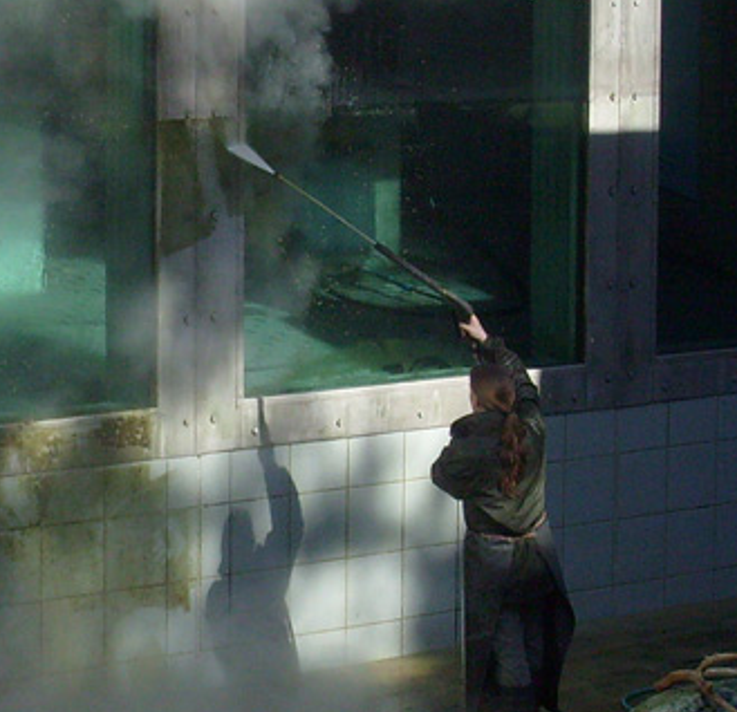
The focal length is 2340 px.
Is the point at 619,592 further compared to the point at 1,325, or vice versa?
the point at 619,592

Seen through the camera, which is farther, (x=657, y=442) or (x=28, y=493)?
(x=657, y=442)

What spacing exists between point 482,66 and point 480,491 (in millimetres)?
2577

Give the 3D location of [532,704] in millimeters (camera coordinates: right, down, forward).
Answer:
(651, 1387, 9243)

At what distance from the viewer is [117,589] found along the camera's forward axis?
9961mm

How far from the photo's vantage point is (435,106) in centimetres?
1087

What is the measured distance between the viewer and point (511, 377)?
9.28 m

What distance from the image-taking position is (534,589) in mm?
9279

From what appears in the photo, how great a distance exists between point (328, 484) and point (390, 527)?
42 centimetres

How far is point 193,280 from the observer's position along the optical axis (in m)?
10.1

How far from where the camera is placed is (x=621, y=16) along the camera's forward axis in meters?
11.2

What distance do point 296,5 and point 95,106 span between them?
107cm

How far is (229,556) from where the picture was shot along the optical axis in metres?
10.3

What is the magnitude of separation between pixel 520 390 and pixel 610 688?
1798mm

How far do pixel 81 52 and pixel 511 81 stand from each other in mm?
2251

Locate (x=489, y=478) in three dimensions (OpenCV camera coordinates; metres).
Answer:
(0.48, 0.48, 9.18)

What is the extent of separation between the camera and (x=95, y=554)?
9872mm

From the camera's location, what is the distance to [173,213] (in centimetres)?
1004

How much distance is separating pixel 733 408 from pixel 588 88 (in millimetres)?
1805

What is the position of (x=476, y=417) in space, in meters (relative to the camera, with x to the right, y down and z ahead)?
(0.42, 0.24, 9.21)
